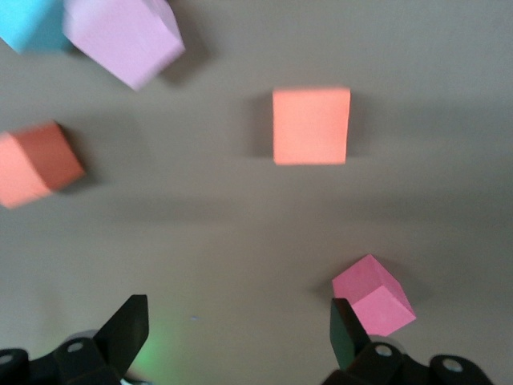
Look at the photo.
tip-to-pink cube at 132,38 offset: Left: 3.5 inches / up: 7.0 inches / forward: 3.6 inches.
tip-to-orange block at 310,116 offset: Right: 2.1 inches / up: 4.7 inches / forward: 4.0 inches.
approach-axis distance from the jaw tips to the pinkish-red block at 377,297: 5.9 inches.
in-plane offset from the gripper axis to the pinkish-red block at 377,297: Right: 5.2 inches / down: 2.2 inches.
